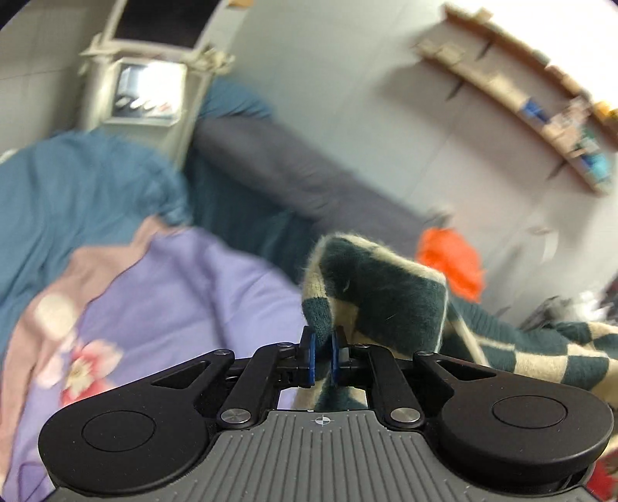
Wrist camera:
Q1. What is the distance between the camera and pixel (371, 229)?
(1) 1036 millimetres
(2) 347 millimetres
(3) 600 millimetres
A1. (1) 1036 millimetres

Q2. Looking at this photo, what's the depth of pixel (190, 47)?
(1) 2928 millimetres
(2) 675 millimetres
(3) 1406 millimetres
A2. (2) 675 millimetres

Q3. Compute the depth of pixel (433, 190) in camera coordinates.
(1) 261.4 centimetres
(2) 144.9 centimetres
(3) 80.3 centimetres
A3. (2) 144.9 centimetres

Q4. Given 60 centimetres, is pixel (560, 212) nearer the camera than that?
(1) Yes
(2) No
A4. (2) No

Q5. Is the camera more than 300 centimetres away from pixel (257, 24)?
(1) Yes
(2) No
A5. (2) No

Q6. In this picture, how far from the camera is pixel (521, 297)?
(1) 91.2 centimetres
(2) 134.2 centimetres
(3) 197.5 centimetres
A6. (2) 134.2 centimetres

